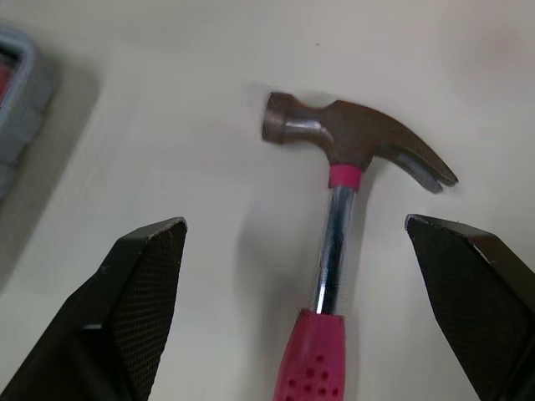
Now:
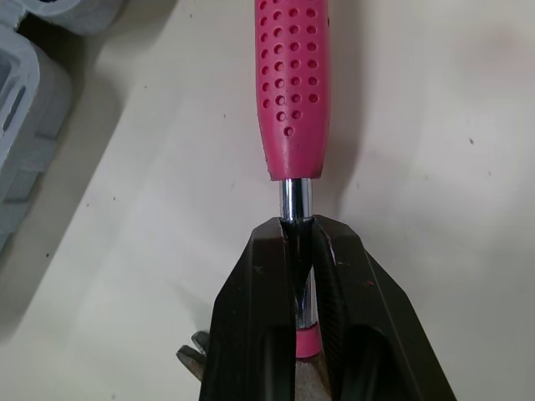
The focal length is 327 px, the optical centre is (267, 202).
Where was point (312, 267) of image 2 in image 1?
moved
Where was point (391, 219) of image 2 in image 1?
out of view
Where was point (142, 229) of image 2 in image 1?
out of view
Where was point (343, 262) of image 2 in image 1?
on the gripper
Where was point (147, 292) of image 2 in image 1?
out of view
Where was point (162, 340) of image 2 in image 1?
out of view
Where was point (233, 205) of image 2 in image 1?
out of view
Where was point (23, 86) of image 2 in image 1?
out of view
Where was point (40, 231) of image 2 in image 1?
out of view
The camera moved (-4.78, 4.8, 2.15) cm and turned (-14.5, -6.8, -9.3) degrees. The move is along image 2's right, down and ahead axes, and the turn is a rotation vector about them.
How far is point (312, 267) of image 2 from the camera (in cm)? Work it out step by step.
Same point in image 1: it moved, so can't triangulate
Estimated depth ~ 9.5 cm
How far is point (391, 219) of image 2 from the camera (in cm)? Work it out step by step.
Same point in image 1: out of view, so can't triangulate
Estimated depth ~ 10.0 cm
